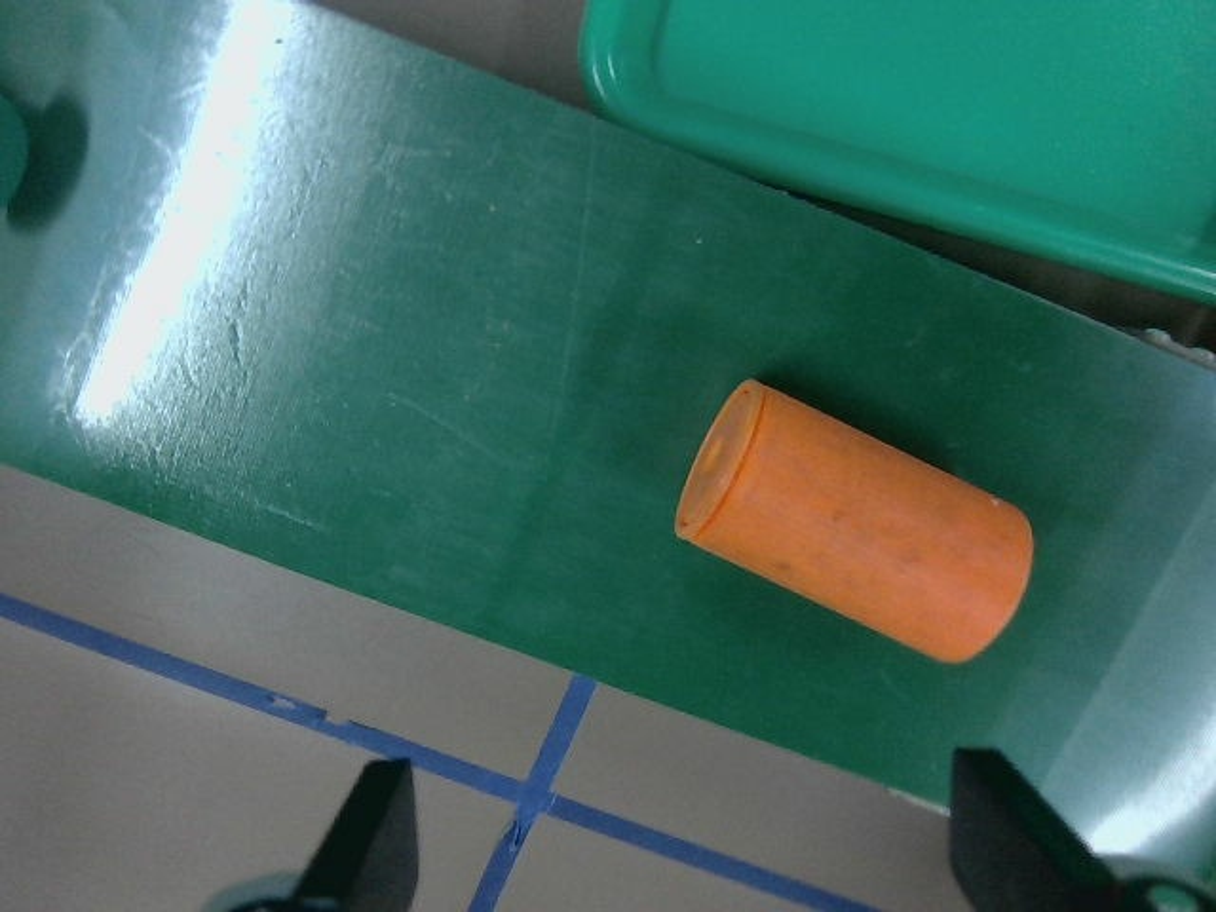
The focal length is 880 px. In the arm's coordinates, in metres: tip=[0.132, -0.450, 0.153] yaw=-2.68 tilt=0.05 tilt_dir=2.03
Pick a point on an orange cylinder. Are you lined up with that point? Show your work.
Orange cylinder: pixel (795, 494)
Going straight down, the gripper lands at: (652, 595)
Gap right in the image ≈ 0.035 m
Gap up in the image ≈ 0.037 m
Image right, in the arm's axes = (cos(yaw), sin(yaw)) = (cos(-2.68), sin(-2.68)) = (-0.895, -0.445)
Image up, in the arm's axes = (-sin(yaw), cos(yaw)) = (0.445, -0.895)
Move = gap right × image right + gap up × image up = 0.035 × (-0.895, -0.445) + 0.037 × (0.445, -0.895) = (-0.015, -0.049) m
Target = tip + move = (0.132, -0.450) + (-0.015, -0.049) = (0.117, -0.499) m
Distance to move = √((-0.015)² + (-0.049)²) = 0.051 m
Lined up (within 0.02 m)? 0.051 ≥ 0.02, so no
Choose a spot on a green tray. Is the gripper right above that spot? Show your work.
Green tray: pixel (1045, 128)
Going straight down, the gripper lands at: (652, 595)
Gap right in the image ≈ 0.135 m
Gap up in the image ≈ 0.139 m
Image right, in the arm's axes = (cos(yaw), sin(yaw)) = (cos(-2.68), sin(-2.68)) = (-0.895, -0.445)
Image up, in the arm's axes = (-sin(yaw), cos(yaw)) = (0.445, -0.895)
Move = gap right × image right + gap up × image up = 0.135 × (-0.895, -0.445) + 0.139 × (0.445, -0.895) = (-0.059, -0.184) m
Target = tip + move = (0.132, -0.450) + (-0.059, -0.184) = (0.073, -0.634) m
Distance to move = √((-0.059)² + (-0.184)²) = 0.193 m
Lined up (within 0.02 m)? 0.193 ≥ 0.02, so no
